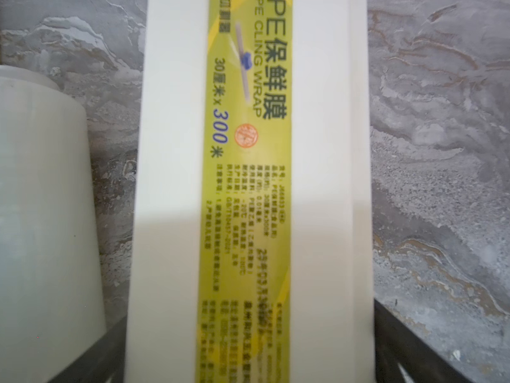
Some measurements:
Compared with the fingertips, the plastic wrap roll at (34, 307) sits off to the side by 13 centimeters left.
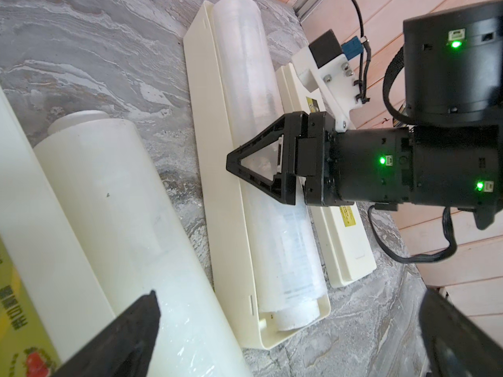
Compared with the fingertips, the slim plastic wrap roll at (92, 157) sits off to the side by 12 centimeters left.
